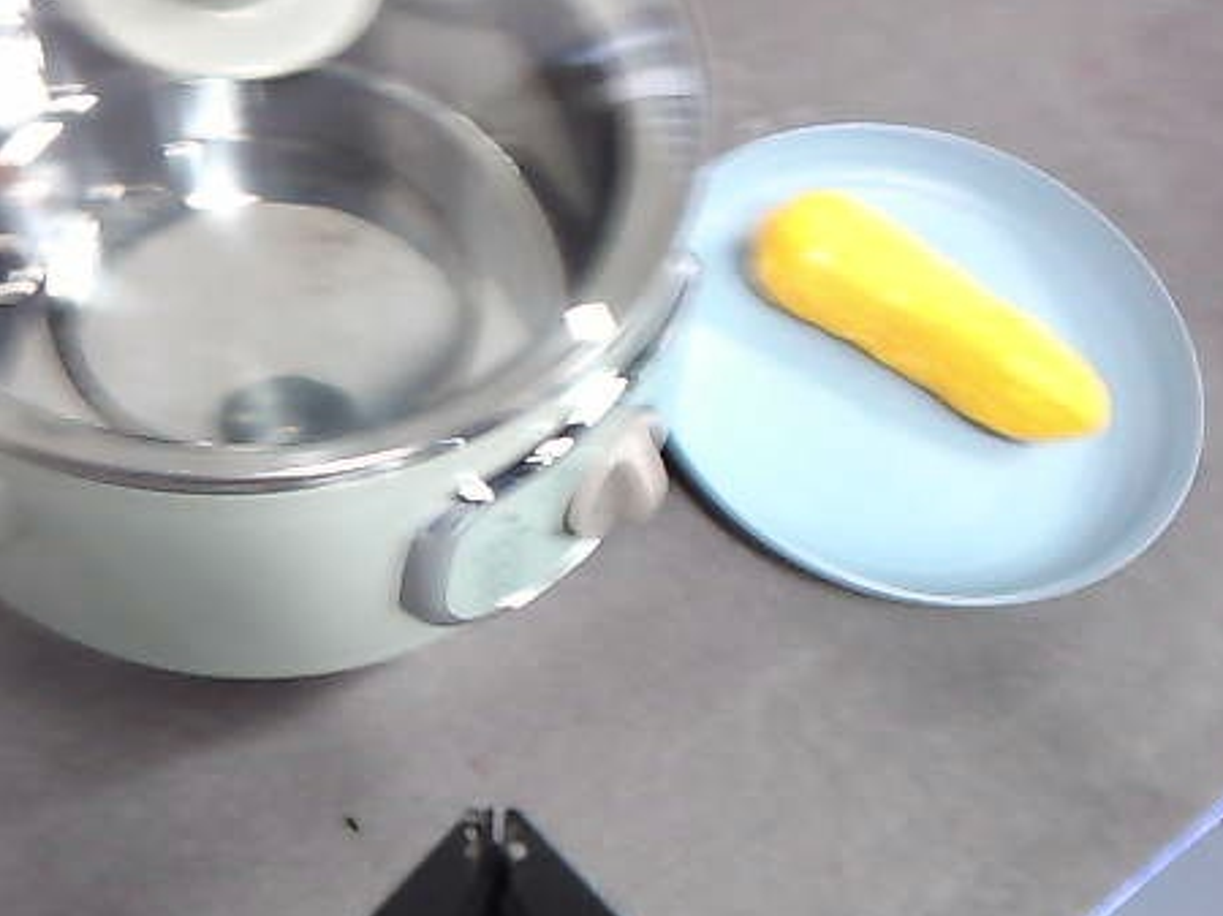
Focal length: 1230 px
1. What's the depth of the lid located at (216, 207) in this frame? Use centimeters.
41.2 centimeters.
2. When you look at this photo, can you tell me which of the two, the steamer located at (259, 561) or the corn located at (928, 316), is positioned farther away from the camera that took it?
The corn.
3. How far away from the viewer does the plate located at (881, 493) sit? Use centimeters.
42.9 centimeters.
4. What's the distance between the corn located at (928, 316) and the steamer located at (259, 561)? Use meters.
0.259 meters.
